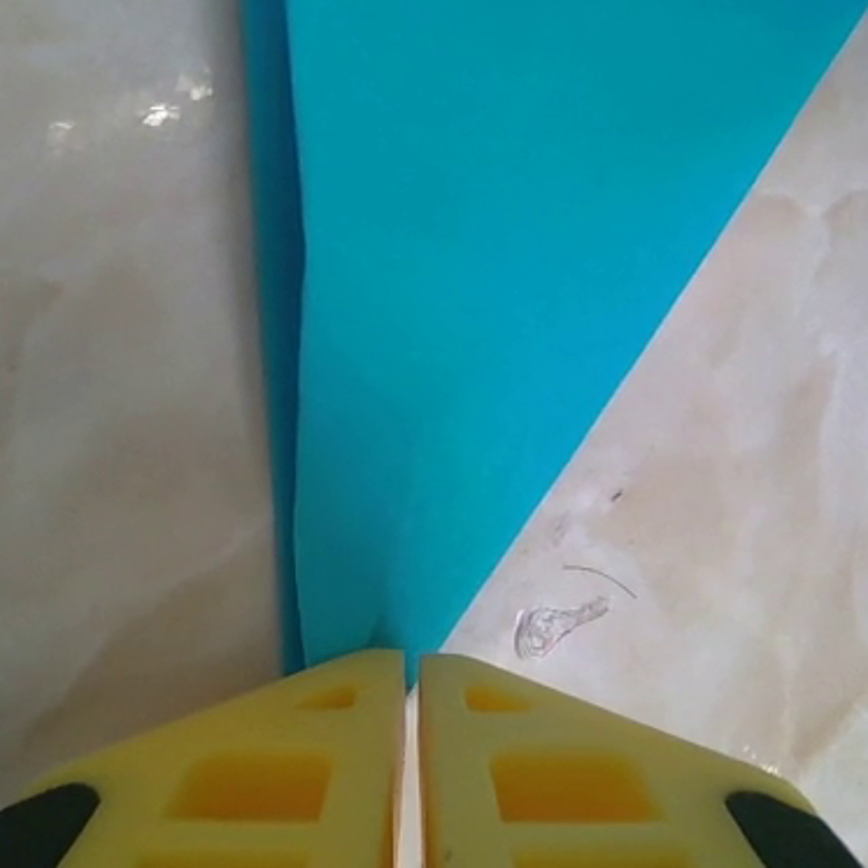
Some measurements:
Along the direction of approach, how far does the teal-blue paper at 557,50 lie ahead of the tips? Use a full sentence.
Counting only the direction the gripper points, the teal-blue paper at 557,50 is ahead of the jaw tips by 1.1 in.

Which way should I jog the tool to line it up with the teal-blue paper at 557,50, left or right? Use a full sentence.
Compared with the jaws, the teal-blue paper at 557,50 is off to the right.

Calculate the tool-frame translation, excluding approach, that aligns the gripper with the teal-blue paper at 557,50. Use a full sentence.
The in-plane displacement from the gripper axis to the teal-blue paper at 557,50 amounts to 0.6 in to the right and 2.3 in up.

